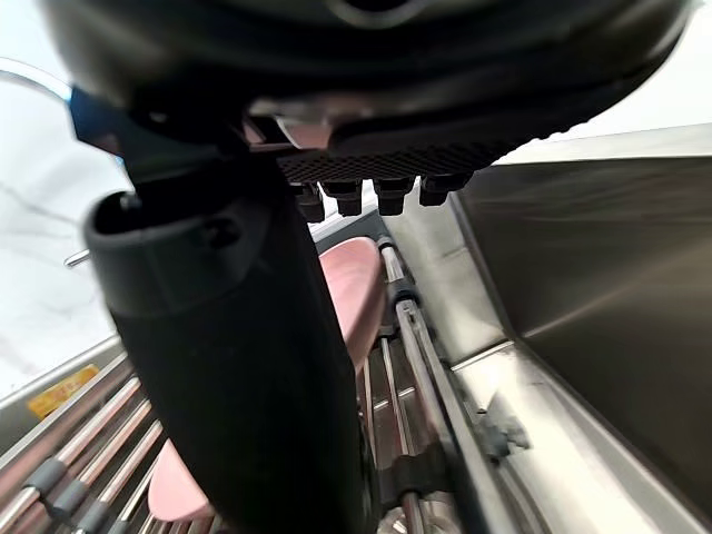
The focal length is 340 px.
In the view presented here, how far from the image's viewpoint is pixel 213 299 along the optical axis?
5.0 centimetres

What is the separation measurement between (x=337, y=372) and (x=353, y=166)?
4.5 cm

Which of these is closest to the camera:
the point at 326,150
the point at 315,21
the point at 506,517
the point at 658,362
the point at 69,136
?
the point at 315,21

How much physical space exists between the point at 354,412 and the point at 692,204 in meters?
0.109

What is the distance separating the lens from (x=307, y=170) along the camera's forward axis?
2.96 inches

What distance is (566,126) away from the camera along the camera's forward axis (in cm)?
5.8

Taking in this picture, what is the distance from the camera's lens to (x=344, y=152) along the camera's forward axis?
6.4 centimetres

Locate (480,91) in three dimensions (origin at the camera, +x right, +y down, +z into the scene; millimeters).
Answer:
(17, -26, 48)

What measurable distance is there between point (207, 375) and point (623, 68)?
0.252 feet

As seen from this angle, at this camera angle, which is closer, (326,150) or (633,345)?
(326,150)

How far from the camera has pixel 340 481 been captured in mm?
73

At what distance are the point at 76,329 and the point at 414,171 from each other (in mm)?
622

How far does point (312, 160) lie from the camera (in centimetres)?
7.0

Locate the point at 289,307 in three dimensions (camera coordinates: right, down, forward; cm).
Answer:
(-1.2, 0.6, 5.8)

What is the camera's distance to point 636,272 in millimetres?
127

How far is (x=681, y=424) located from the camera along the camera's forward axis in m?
0.150

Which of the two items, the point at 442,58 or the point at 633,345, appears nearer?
the point at 442,58

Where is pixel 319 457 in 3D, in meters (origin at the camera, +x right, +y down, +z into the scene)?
(-0.008, 0.037, 0.067)

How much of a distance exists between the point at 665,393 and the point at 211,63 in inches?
7.94

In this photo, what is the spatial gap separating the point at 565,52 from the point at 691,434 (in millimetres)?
189

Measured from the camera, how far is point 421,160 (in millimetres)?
77

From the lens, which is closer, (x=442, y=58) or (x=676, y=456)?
(x=442, y=58)

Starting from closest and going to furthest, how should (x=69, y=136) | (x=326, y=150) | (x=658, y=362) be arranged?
(x=326, y=150)
(x=658, y=362)
(x=69, y=136)
